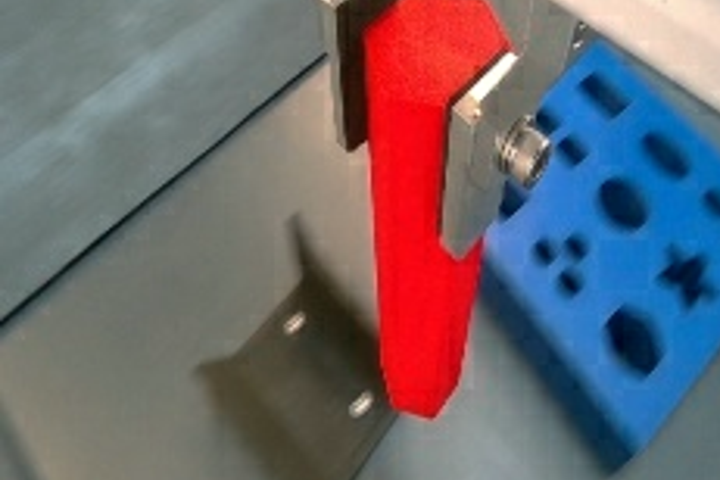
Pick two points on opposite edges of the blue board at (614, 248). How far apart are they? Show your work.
Actual span: about 22.9 cm
Edge pixels: (522, 347), (710, 147)
Span in pixels = sqrt((710 - 522)^2 + (347 - 147)^2) = 274 px
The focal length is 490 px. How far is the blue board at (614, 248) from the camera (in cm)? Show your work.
Distance = focal length * actual span / span in pixels = 490 * 22.9 / 274 = 41.0 cm
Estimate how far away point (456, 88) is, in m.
0.12
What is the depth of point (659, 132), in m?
0.44
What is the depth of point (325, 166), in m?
0.48
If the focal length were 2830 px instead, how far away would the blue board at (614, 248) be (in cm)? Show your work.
Distance = focal length * actual span / span in pixels = 2830 * 22.9 / 274 = 236.5 cm
